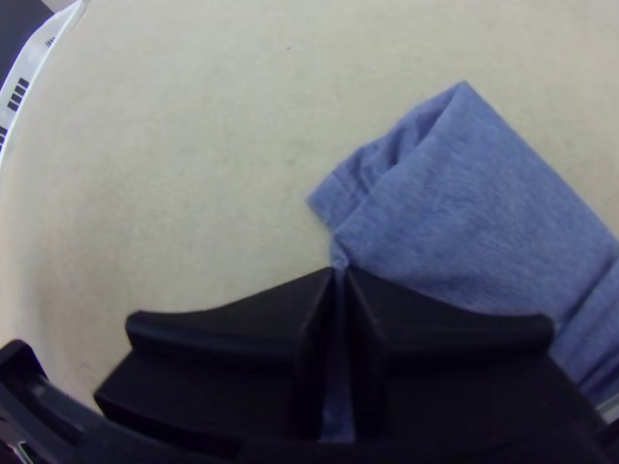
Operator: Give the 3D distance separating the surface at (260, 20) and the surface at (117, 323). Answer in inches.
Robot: Best guess: 7.9 in.
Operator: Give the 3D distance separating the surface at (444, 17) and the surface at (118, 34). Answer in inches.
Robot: Best guess: 10.9 in.
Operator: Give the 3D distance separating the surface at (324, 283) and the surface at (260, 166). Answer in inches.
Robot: Best guess: 2.7 in.
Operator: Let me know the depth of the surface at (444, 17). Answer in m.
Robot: I'd say 0.121 m.
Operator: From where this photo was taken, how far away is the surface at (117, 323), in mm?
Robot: That's 140 mm.
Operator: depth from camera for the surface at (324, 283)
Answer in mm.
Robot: It's 85 mm away.
